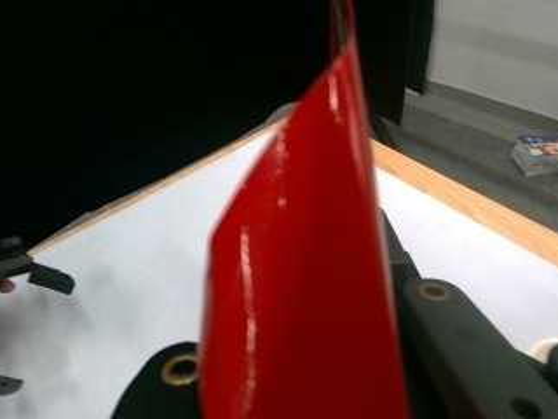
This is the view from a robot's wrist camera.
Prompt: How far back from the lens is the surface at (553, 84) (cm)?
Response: The depth is 127.6 centimetres.

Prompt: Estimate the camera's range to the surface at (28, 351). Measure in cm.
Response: Estimated at 38.6 centimetres.

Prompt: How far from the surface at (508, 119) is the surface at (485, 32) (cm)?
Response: Estimated: 34.8 centimetres.

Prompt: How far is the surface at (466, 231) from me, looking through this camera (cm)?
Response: The camera is 38.8 centimetres from the surface at (466, 231).

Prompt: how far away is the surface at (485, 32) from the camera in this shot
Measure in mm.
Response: Estimated at 1368 millimetres.

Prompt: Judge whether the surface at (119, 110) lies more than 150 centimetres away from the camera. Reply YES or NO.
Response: NO

